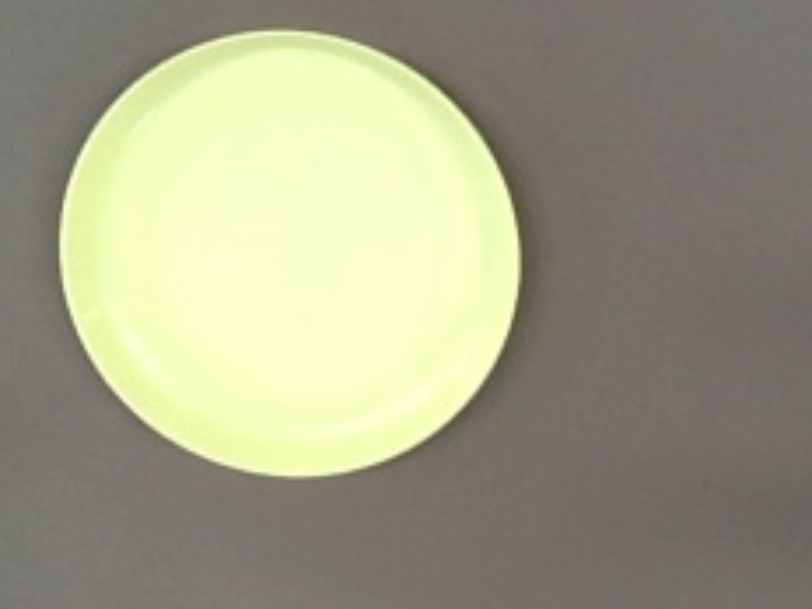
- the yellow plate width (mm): 187
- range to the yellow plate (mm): 556
